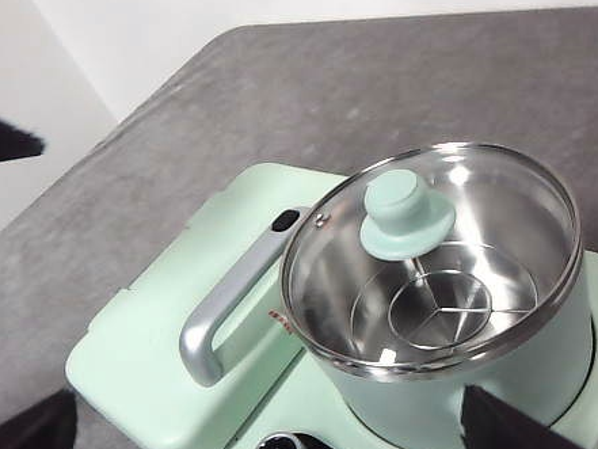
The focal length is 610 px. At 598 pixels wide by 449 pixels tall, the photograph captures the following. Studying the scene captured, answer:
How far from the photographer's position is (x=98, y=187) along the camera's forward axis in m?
0.852

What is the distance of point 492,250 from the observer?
33.8cm

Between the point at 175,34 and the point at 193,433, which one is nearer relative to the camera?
the point at 193,433

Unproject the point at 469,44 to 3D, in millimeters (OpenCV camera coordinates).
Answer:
(193, -204, 723)

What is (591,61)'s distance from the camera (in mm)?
610

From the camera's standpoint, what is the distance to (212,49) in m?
1.048

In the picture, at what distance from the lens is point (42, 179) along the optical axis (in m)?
1.570

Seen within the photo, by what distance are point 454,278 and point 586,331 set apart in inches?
2.70

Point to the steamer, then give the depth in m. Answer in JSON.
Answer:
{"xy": [434, 277], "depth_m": 0.341}

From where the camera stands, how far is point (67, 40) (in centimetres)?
153.2

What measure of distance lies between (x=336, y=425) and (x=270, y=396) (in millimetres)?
55

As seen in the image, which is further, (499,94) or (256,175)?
(499,94)

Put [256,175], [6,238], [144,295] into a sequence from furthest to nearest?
[6,238] > [256,175] > [144,295]

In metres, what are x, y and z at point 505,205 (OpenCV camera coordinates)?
(0.110, -0.010, 0.336)

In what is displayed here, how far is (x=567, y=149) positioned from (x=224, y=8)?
0.706 m

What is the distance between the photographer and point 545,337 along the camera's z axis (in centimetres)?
28.2

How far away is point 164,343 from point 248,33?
2.383 ft

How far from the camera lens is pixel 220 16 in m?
1.092
